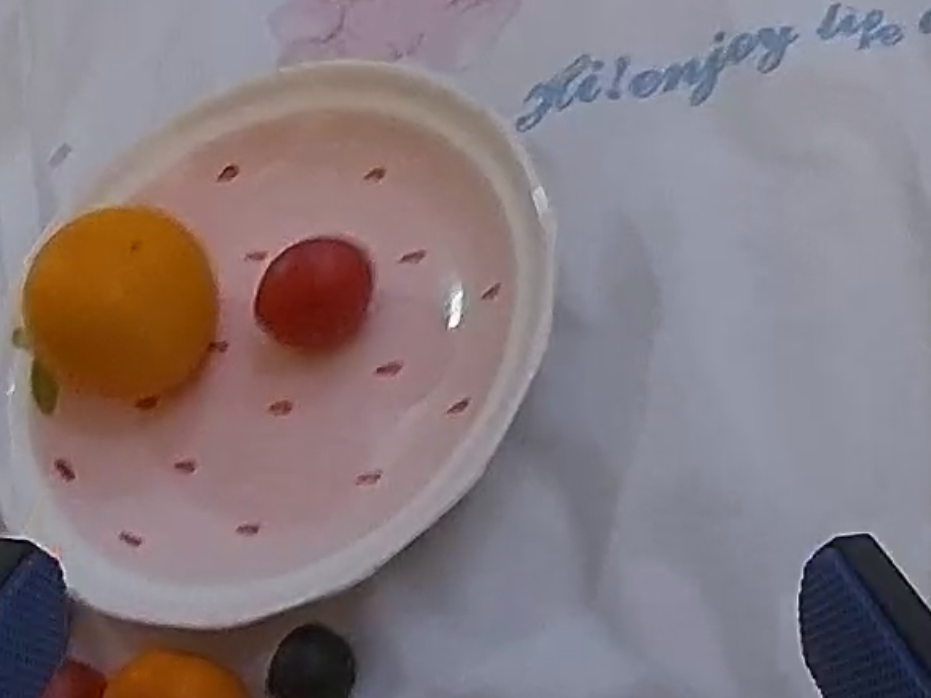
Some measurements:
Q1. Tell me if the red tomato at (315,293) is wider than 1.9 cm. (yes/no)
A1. yes

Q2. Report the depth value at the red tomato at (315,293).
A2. 29.4 cm

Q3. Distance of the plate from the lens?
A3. 28.9 cm

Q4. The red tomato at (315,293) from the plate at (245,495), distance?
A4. 6.5 cm

